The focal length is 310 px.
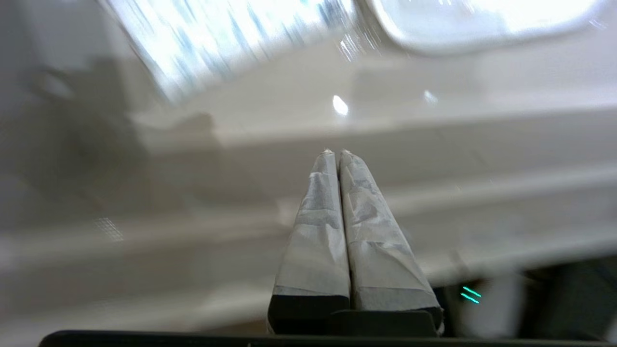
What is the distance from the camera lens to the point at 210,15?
0.260m

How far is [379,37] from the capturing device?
29.5 centimetres

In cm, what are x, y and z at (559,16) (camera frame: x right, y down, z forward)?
(24.8, -16.0, 30.3)

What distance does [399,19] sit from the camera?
11.02 inches

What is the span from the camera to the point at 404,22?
0.926ft

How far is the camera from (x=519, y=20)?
30.8 cm

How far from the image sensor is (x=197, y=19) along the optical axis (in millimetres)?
260

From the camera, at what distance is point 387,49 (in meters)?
0.301

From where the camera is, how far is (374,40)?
0.977 feet

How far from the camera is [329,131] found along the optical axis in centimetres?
27.9
